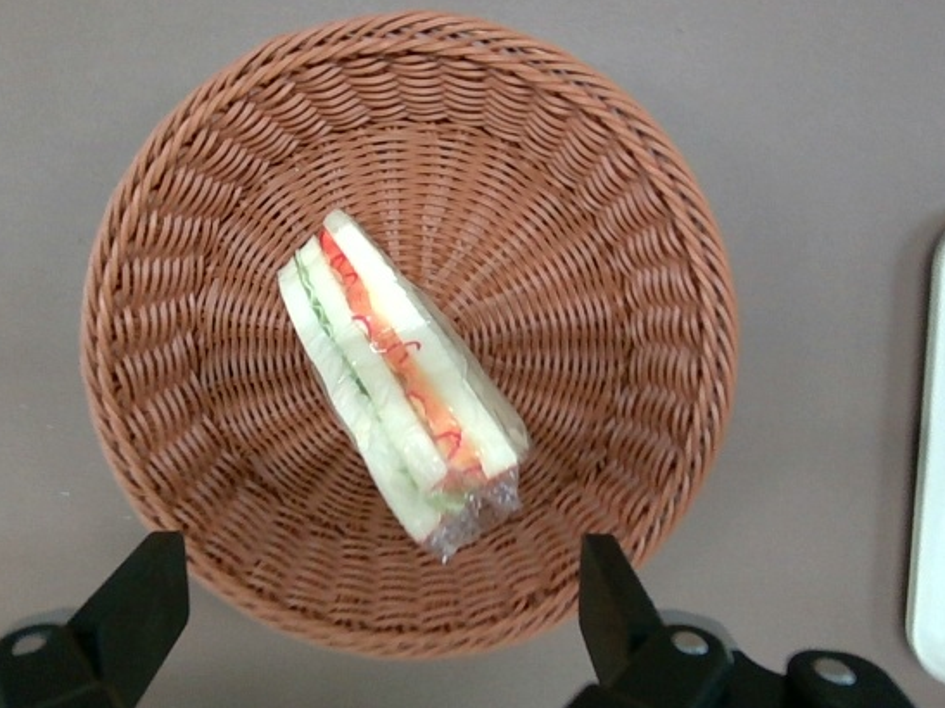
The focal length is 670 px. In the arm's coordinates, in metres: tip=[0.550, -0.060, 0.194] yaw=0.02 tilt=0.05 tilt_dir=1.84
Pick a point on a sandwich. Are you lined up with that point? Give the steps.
Sandwich: pixel (398, 372)
Where the gripper would land: (405, 451)
Error right in the image: about -0.004 m
Error up in the image: about 0.024 m
Image right, in the arm's axes = (cos(yaw), sin(yaw)) = (cos(0.02), sin(0.02)) = (1.000, 0.020)
Image up, in the arm's axes = (-sin(yaw), cos(yaw)) = (-0.020, 1.000)
Move = error right * image right + error up * image up = -0.004 * (1.000, 0.020) + 0.024 * (-0.020, 1.000) = (-0.004, 0.024) m
Target = tip + move = (0.550, -0.060) + (-0.004, 0.024) = (0.546, -0.036) m
Length of the move = sqrt((-0.004)^2 + 0.024^2) = 0.024 m
Lined up (within 0.02 m)? 0.024 >= 0.02, so no
